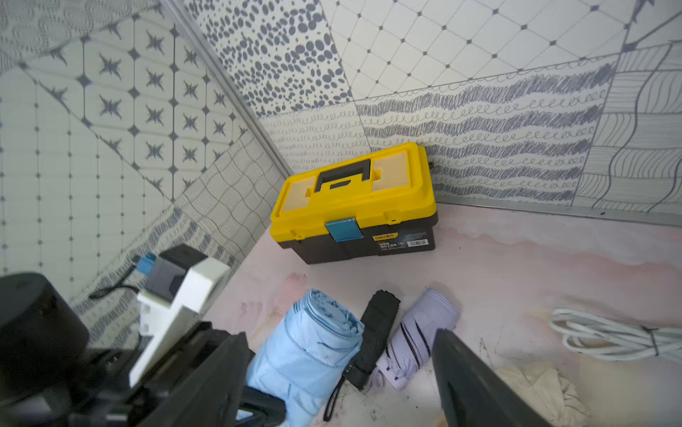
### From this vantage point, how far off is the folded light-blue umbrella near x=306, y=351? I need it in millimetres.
174 mm

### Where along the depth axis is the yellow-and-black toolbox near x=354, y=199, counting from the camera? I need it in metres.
0.464 m

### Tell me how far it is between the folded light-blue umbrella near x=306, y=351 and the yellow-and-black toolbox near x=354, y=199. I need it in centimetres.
31.6 cm

